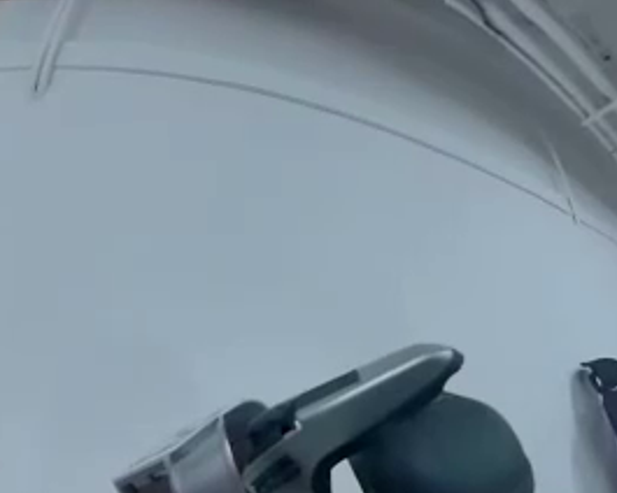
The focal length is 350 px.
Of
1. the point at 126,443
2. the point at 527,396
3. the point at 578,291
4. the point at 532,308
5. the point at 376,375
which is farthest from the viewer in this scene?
the point at 578,291

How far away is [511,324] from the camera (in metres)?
1.15

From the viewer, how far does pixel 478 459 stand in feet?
0.36

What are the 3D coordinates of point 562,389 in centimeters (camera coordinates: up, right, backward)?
(-51.5, 103.0, -110.4)

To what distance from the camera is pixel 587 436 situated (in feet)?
3.41

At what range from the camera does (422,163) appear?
1.38 metres

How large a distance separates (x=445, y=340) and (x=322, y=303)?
40.7cm

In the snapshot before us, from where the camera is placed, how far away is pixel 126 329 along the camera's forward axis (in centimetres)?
68.8

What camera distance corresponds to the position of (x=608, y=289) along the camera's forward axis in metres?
1.77

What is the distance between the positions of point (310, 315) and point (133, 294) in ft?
1.29

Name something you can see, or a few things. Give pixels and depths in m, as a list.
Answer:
- case (448, 468): 0.109 m

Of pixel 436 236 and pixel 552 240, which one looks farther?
pixel 552 240

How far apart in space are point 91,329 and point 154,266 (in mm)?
184

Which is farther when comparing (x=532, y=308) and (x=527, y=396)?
(x=532, y=308)

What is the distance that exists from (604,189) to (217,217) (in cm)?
334.2

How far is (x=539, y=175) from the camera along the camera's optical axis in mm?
1924

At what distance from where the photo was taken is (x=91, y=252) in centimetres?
74.7

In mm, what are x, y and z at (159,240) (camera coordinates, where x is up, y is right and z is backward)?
(25, -329, -816)
